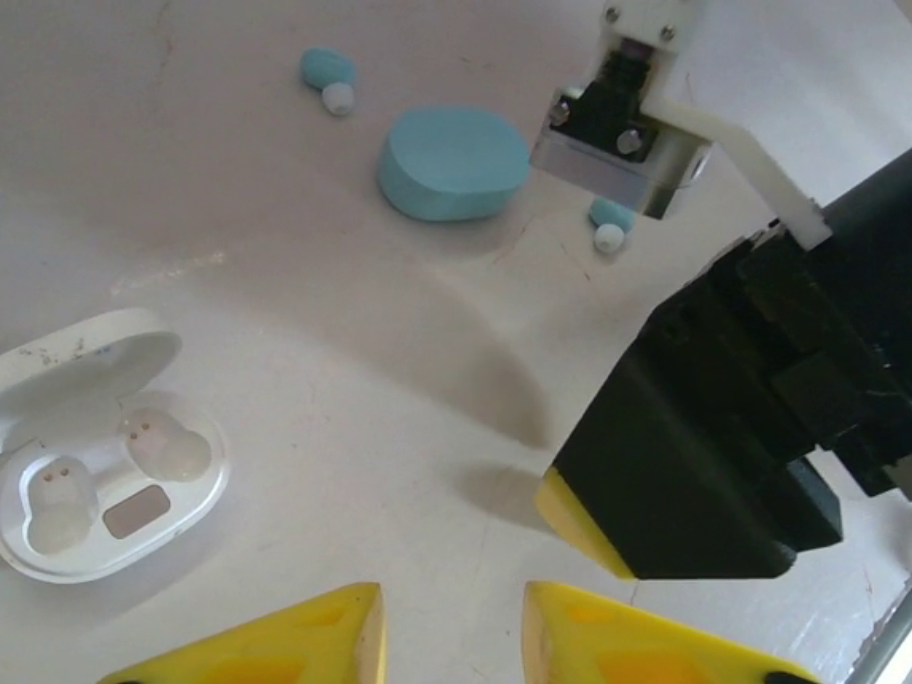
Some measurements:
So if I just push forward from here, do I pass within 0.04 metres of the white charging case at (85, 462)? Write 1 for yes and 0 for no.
0
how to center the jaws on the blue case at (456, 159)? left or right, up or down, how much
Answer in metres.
0.002 to the right; 0.045 up
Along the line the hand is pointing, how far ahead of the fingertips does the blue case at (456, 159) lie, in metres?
0.179
